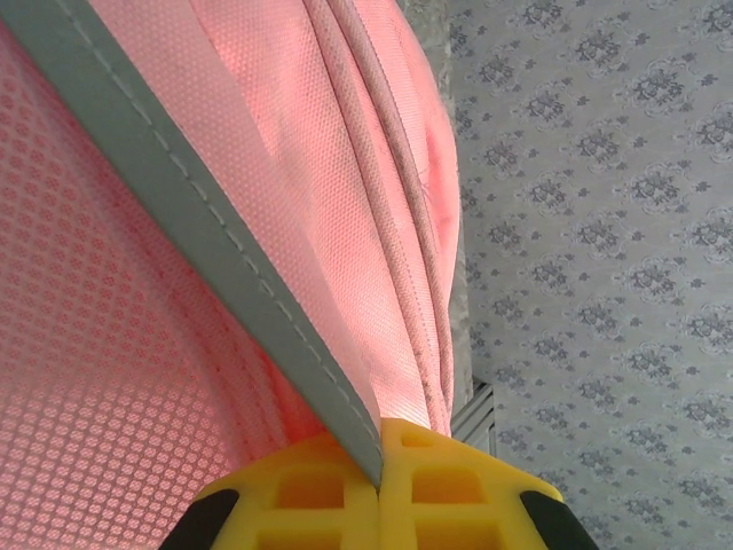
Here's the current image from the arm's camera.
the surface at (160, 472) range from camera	9.2 cm
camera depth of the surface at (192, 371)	9.0 cm
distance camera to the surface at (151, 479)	9.1 cm
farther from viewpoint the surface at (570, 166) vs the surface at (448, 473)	The surface at (570, 166)
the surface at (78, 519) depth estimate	8.6 cm
